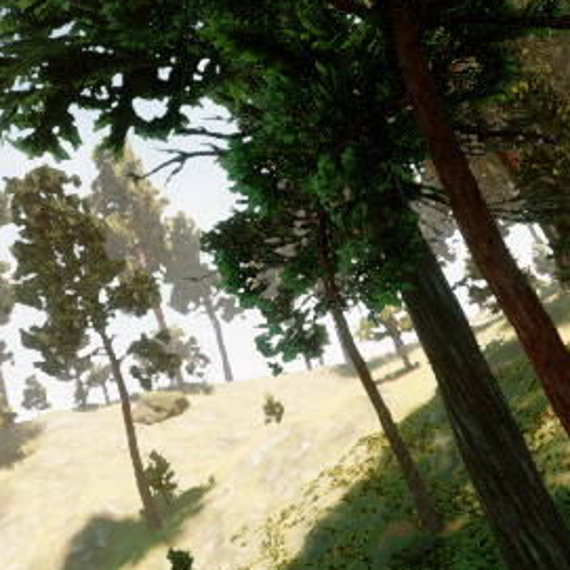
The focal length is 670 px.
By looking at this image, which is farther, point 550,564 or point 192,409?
point 192,409

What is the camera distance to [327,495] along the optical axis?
114 ft

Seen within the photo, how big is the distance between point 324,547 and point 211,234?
1475cm

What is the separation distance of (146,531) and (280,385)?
1407 inches

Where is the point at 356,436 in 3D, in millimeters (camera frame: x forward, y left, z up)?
(40618, -4547, -9045)

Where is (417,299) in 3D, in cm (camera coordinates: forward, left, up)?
(1760, -360, -39)

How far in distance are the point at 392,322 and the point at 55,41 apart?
45.4 metres

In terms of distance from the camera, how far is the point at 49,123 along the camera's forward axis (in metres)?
22.4

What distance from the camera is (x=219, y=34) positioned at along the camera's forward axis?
12940 mm

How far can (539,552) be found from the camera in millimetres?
15853

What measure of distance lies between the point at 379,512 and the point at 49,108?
20.6 meters

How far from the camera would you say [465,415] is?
16872 millimetres

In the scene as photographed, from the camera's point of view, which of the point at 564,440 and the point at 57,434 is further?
the point at 57,434

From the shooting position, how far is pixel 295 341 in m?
14.0

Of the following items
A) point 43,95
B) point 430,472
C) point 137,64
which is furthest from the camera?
point 430,472

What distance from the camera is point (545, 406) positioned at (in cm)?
2946

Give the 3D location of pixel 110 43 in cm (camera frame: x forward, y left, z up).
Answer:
(1756, 410, 599)

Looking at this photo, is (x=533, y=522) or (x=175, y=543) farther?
(x=175, y=543)

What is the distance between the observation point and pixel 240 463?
148 ft

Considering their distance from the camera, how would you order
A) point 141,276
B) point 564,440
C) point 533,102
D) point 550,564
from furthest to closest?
1. point 141,276
2. point 533,102
3. point 564,440
4. point 550,564

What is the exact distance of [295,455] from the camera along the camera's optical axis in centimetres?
4255

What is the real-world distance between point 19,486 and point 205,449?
46.1 feet

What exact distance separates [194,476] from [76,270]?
61.7 ft
